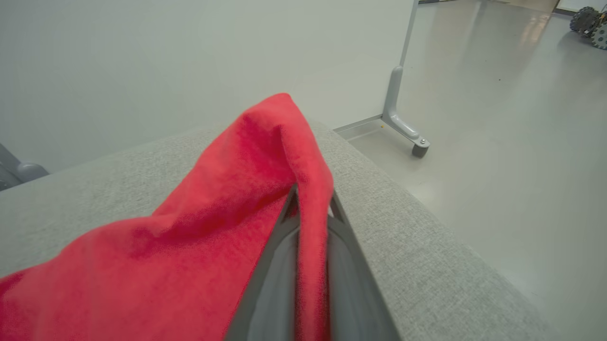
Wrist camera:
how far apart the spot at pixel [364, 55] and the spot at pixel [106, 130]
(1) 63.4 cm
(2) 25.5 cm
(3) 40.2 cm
1
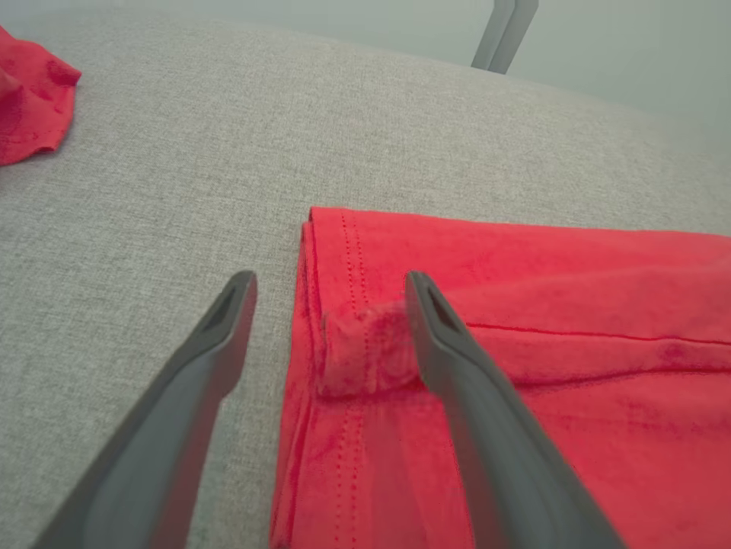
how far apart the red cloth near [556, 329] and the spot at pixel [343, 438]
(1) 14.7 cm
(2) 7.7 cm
2
